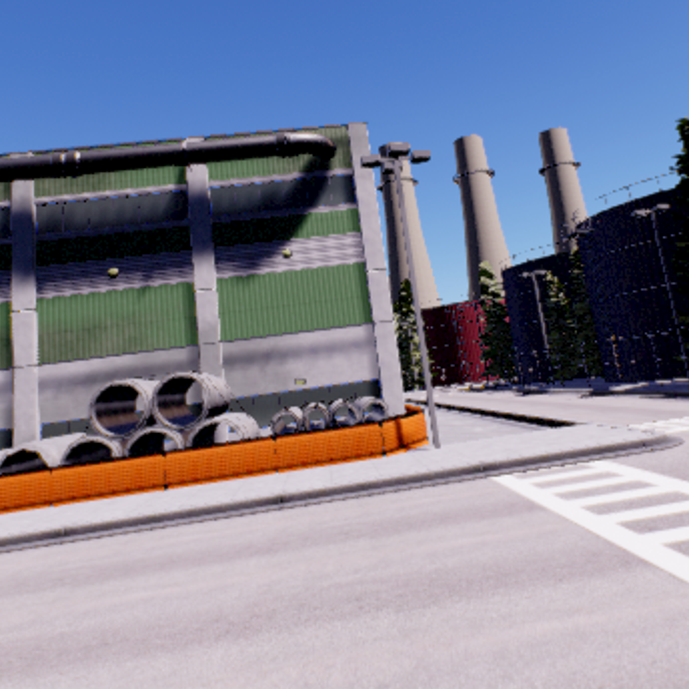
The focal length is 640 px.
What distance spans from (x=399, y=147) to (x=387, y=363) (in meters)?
12.1

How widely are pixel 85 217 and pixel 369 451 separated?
61.1 ft

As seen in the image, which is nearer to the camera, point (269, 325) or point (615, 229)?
point (269, 325)

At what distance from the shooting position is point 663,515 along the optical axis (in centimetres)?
1043

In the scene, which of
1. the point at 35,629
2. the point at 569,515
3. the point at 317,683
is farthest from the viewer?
the point at 569,515

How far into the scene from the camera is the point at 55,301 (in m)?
29.9

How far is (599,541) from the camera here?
9.61 m

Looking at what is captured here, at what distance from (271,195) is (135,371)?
1020 centimetres

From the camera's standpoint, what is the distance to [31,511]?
787 inches

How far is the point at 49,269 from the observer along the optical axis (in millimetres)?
29952

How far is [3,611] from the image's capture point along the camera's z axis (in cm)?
1078

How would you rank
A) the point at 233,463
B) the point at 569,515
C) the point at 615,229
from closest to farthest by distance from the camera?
the point at 569,515 → the point at 233,463 → the point at 615,229

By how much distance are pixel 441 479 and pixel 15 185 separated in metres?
24.8

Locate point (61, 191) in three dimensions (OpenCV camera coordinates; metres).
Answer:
(-13.36, -7.39, 30.17)

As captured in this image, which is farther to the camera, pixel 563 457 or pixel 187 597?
pixel 563 457

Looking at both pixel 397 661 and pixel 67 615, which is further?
pixel 67 615

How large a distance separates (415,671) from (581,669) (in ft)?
4.91

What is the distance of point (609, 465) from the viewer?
1535 cm

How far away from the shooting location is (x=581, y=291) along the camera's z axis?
5689 centimetres

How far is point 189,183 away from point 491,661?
27.5 metres

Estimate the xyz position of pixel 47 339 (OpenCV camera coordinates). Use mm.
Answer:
(-13286, -470, 29781)

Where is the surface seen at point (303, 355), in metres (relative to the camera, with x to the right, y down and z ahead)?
(-1.86, 0.30, 30.18)

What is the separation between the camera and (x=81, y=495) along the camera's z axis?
20430mm
